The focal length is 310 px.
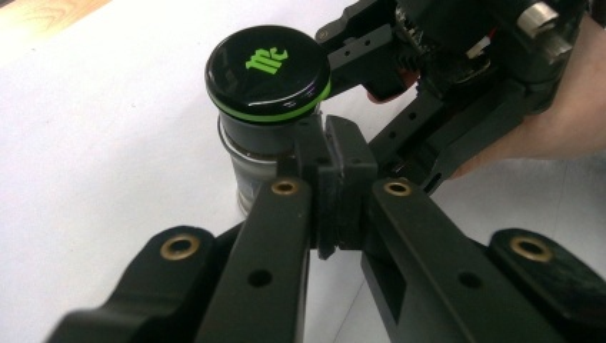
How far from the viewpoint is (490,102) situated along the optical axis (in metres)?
0.103

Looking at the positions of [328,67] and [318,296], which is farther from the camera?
[318,296]

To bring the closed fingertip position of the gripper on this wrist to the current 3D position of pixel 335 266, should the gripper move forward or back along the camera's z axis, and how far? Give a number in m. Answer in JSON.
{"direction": "forward", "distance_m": 0.068}

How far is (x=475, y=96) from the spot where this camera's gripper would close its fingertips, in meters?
0.062

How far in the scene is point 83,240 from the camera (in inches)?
6.81

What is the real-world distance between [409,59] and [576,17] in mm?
57

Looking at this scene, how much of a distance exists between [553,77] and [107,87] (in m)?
0.258

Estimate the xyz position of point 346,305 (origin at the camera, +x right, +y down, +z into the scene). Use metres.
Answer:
(0.023, 0.072, 0.166)

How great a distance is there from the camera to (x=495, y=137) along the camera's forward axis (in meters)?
0.115

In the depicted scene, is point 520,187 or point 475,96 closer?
point 475,96

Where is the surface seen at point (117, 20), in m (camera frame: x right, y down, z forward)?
(-0.157, -0.128, 0.260)

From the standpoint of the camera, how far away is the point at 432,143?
4.35 inches

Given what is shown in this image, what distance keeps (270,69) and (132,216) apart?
137 millimetres

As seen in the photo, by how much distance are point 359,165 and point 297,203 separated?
21 millimetres

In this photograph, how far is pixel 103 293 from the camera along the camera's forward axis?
0.161 meters

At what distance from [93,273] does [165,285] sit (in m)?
0.149

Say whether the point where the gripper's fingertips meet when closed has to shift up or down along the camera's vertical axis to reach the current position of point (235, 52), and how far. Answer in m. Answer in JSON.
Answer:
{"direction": "up", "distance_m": 0.034}

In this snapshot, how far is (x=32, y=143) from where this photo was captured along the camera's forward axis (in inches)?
7.86

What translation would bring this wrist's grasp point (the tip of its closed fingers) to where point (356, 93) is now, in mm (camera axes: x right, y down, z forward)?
(36, -55, 131)

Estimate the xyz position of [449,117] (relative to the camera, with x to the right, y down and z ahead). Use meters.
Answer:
(0.056, -0.021, 0.119)

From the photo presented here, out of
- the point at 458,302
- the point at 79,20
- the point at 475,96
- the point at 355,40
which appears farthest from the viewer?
the point at 79,20

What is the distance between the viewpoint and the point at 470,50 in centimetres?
10.3

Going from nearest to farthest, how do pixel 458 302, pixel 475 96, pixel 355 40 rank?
1. pixel 458 302
2. pixel 475 96
3. pixel 355 40

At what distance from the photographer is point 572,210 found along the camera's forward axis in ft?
0.669

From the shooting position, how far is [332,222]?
8.7 centimetres

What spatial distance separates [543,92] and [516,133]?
0.030 meters
